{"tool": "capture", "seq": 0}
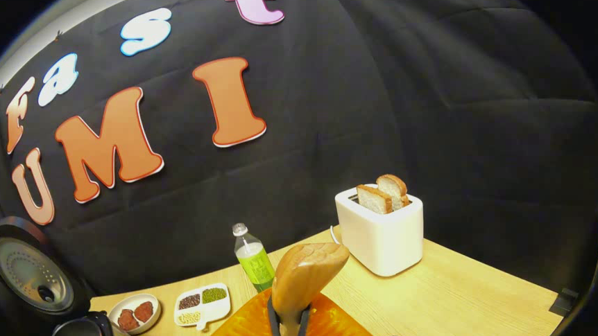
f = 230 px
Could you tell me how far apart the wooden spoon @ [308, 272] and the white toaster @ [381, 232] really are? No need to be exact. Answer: ~0.31 metres
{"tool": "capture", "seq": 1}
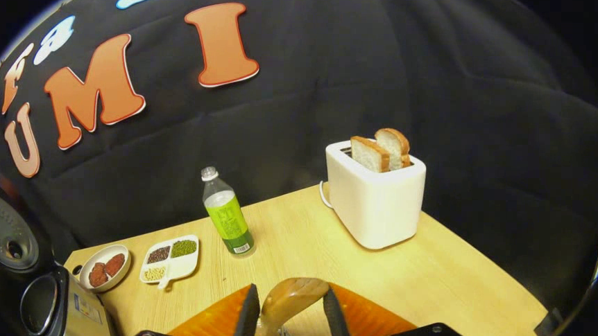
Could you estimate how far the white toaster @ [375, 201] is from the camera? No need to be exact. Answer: ~0.32 metres
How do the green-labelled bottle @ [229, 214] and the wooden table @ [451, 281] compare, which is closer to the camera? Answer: the wooden table
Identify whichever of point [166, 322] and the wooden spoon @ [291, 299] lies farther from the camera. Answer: point [166, 322]
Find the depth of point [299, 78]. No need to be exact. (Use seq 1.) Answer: ~0.57 metres
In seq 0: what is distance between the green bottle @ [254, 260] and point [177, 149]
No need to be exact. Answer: ~0.41 metres
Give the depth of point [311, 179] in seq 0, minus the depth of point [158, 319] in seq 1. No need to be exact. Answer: 0.46 metres
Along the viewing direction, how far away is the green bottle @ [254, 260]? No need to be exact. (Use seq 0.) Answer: ~0.40 metres
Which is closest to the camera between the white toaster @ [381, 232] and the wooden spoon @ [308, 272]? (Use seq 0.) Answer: the wooden spoon
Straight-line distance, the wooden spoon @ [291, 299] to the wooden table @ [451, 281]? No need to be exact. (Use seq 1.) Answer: ~0.31 metres
